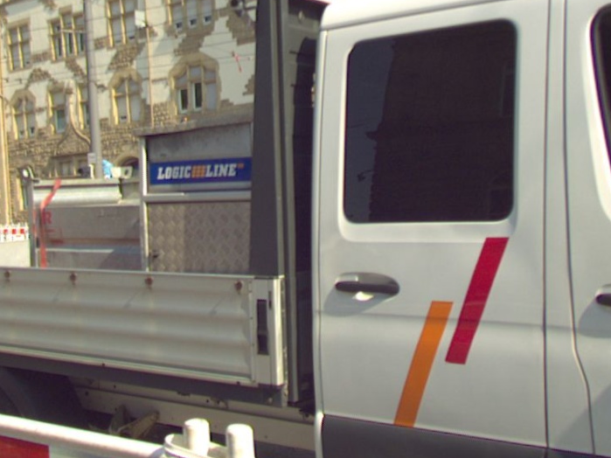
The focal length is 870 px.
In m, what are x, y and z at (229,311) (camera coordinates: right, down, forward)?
(-0.30, 0.31, 3.33)

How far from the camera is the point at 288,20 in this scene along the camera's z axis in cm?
321

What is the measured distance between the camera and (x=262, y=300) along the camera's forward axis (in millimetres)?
3249

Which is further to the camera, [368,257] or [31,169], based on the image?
[31,169]

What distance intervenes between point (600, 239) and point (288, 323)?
1102mm

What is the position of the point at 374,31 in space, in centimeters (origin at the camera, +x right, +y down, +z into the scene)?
(23, -68, 315)

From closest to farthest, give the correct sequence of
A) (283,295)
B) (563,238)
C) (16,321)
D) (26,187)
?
(563,238) → (283,295) → (16,321) → (26,187)

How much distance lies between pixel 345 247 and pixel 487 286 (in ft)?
1.70

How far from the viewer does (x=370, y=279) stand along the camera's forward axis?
311 cm

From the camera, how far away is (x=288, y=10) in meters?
3.21

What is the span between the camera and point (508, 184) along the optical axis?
285 centimetres

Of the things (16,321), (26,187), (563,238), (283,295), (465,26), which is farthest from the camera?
(26,187)

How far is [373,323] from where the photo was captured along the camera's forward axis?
122 inches

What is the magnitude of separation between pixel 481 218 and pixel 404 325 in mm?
438

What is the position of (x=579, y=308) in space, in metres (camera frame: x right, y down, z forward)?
(0.80, 0.23, 2.74)

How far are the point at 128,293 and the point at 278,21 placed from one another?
1251 mm

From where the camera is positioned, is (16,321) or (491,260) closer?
(491,260)

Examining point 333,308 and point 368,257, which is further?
point 333,308

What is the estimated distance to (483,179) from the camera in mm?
2888

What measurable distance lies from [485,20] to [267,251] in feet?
3.53

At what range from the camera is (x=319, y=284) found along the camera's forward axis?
11.1 feet

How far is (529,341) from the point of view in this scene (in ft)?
9.28

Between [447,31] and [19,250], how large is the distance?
4.40 m
